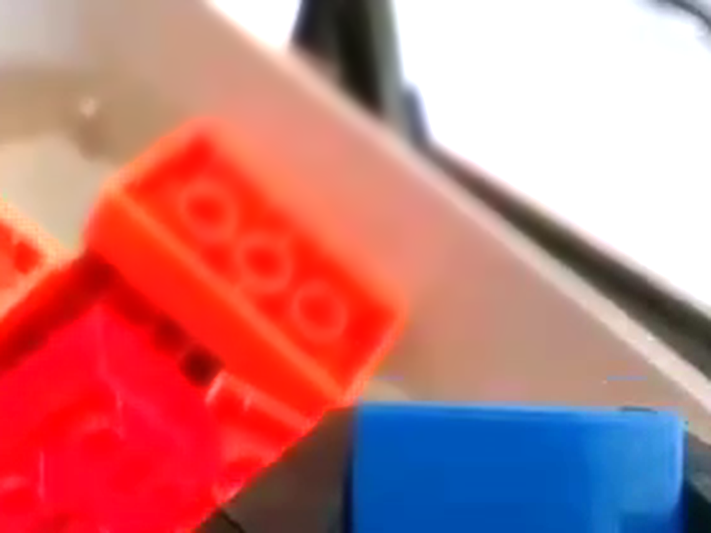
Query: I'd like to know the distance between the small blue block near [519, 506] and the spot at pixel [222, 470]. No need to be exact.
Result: 8 cm.
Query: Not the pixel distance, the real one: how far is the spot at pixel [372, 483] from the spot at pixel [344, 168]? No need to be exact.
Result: 10 cm.
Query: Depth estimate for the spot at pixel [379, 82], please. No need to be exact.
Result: 23 cm.
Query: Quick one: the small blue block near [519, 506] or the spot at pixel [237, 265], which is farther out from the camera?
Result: The spot at pixel [237, 265].
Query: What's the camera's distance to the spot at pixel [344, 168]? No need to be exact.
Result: 17 cm.
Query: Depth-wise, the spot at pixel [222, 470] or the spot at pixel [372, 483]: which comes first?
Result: The spot at pixel [372, 483].
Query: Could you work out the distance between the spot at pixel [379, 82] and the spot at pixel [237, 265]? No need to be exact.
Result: 8 cm.
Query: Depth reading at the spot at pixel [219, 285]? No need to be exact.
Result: 17 cm.
